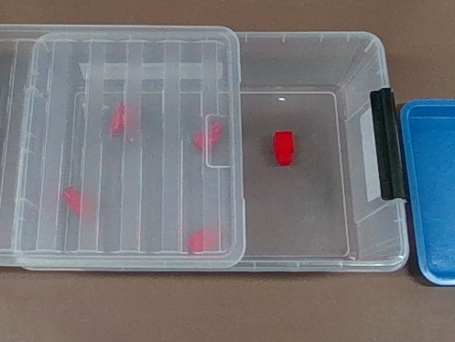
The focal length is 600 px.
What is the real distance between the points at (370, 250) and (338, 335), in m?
0.154
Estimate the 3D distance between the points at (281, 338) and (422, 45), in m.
0.632
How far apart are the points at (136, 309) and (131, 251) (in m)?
0.198
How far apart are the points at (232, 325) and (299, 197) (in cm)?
25.3
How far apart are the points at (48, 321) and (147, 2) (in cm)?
64.3
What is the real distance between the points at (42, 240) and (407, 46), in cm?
80.3
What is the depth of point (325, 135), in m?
1.133
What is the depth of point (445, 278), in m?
1.014
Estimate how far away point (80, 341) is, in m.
1.012
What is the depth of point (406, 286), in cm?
103.4
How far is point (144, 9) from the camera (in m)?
1.235
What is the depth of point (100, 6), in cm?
123.8
